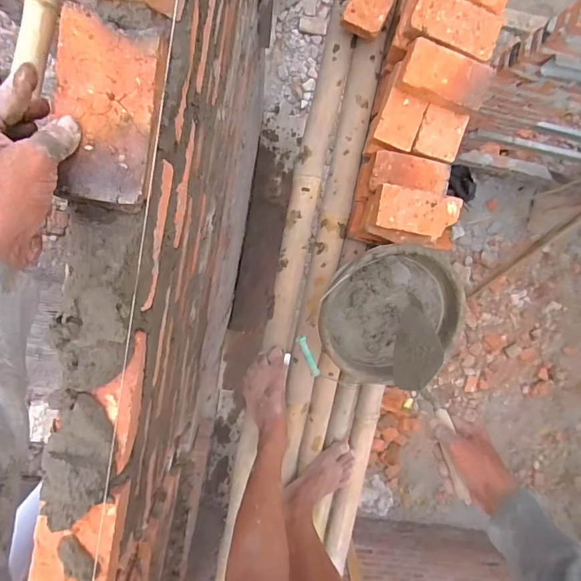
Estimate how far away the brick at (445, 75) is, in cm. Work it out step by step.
Endpoints: (402, 60), (485, 95)
Physical size: about 16.7 cm
Apparent size = sqrt((485 - 402)^2 + (95 - 60)^2) = 90 px
Focal length: about 420 px
Distance = focal length * physical size / apparent size = 420 * 16.7 / 90 = 77.9 cm
